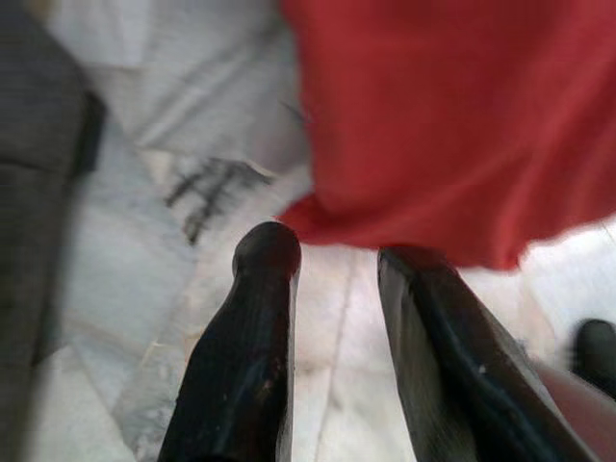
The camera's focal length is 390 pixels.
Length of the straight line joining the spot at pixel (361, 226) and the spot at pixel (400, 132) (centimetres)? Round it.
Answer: About 18 cm
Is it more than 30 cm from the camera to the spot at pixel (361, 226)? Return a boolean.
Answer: True
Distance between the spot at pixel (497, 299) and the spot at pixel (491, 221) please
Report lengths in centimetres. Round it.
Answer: About 33 cm
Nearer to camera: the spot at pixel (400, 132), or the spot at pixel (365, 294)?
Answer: The spot at pixel (400, 132)
